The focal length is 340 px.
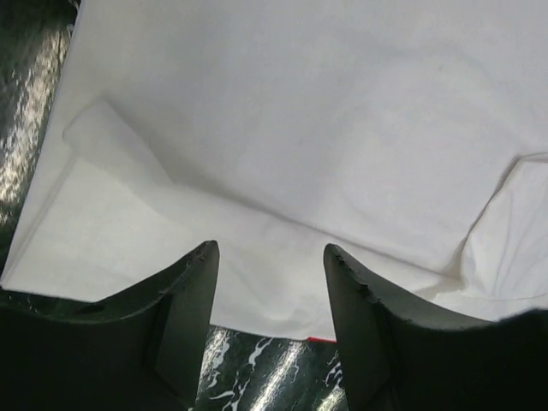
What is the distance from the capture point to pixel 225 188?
0.709 ft

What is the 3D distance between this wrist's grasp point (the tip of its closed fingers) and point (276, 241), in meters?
0.097

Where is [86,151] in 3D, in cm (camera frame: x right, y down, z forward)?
(-10.2, -3.1, 17.9)

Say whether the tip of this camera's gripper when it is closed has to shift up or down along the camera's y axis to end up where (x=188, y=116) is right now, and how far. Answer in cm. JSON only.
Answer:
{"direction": "up", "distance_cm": 7.2}

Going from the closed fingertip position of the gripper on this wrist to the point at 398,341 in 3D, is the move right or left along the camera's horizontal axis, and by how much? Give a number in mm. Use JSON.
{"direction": "right", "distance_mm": 28}

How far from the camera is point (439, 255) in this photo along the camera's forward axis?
327 millimetres

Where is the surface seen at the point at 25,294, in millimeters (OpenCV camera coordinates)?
(-153, 52, 202)

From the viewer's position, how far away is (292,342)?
0.312 metres

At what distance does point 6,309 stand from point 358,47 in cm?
22.4

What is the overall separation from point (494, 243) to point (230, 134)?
31.3cm

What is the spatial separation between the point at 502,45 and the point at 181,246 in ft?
0.921

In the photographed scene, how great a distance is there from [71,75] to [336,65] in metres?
0.149

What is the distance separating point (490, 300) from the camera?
401 mm

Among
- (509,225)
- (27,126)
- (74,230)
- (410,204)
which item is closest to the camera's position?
(27,126)

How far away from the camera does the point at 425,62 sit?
23.3cm

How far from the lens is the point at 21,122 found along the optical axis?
165 mm

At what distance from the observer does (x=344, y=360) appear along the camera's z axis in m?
0.114

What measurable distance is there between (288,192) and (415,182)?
11.6 centimetres

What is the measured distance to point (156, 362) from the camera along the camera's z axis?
2.74 inches

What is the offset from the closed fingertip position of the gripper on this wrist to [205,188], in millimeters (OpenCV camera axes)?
(-42, -32, 62)

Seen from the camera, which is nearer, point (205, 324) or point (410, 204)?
point (205, 324)

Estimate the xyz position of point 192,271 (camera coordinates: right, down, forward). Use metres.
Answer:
(-0.026, 0.019, 0.103)

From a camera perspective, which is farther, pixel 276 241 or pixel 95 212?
pixel 276 241

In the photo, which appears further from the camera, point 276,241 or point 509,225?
point 509,225

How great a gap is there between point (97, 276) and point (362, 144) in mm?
201

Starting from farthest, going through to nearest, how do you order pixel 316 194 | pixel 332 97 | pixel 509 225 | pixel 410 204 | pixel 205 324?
pixel 509 225
pixel 410 204
pixel 316 194
pixel 332 97
pixel 205 324

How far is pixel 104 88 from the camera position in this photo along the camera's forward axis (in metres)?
0.170
